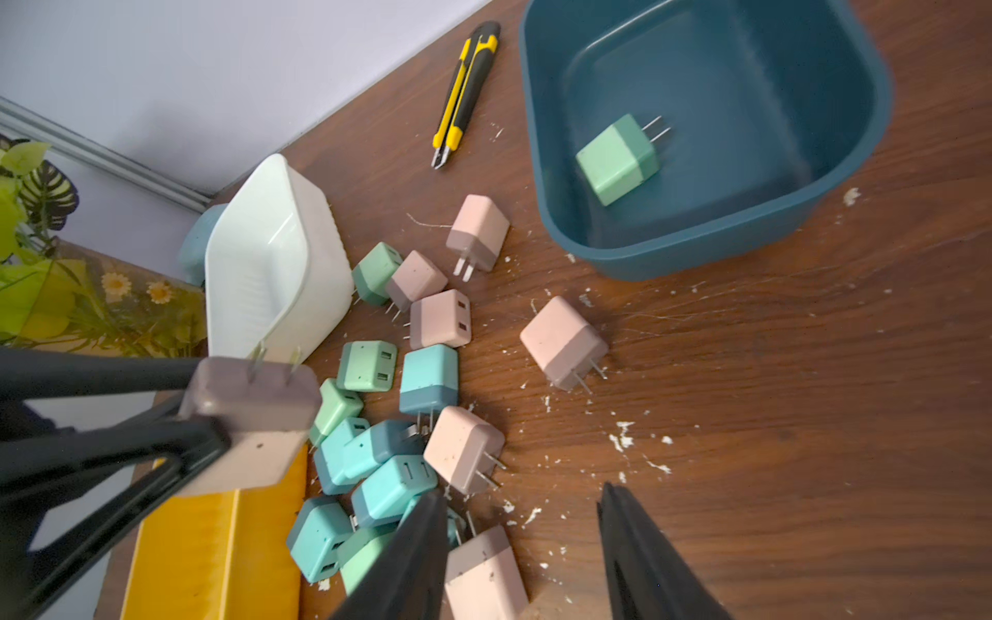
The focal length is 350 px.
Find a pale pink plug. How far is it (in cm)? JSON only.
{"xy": [566, 347], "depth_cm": 22.9}
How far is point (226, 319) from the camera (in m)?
0.42
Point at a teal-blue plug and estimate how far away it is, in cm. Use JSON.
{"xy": [322, 530], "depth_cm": 28.6}
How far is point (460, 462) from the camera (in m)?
0.24
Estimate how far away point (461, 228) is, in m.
0.29
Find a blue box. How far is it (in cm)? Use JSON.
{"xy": [429, 384], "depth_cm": 27.6}
